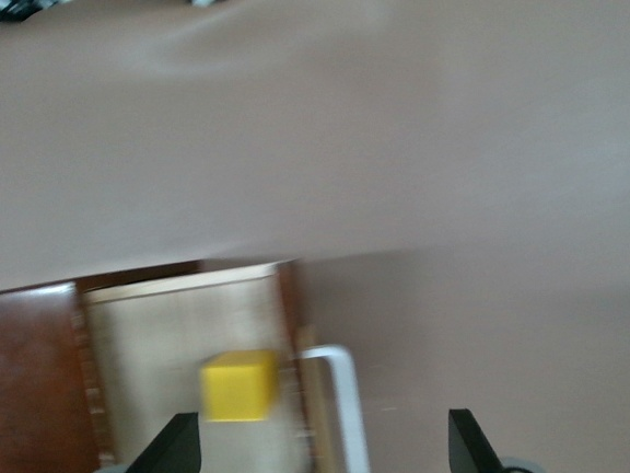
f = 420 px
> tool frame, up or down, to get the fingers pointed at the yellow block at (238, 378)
You'd move down.
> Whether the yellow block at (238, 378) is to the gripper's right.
no
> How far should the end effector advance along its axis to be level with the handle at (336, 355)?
21.6 cm forward.
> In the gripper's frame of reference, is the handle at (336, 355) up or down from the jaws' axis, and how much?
You'd move 4.8 cm down.
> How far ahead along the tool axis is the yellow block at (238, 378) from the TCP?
Close to 19.8 cm.
